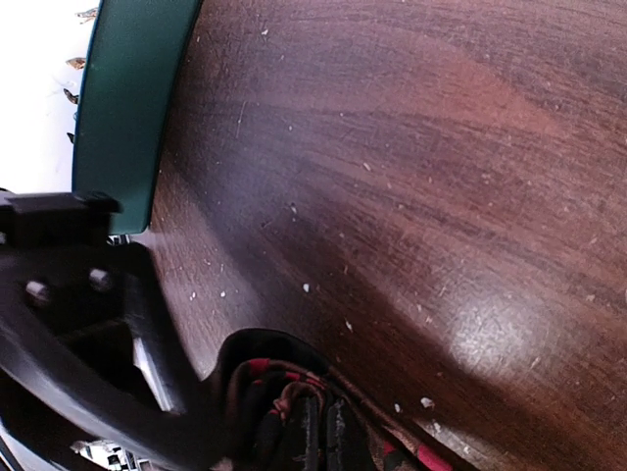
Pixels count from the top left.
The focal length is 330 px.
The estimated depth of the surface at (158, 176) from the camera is 11.5 inches.
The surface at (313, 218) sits 4.3 inches from the camera.
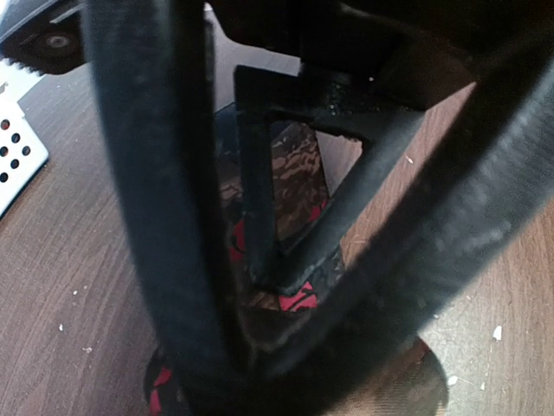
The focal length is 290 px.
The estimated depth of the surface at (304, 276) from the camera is 3.6 inches.
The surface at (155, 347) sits 4.4 inches from the camera.
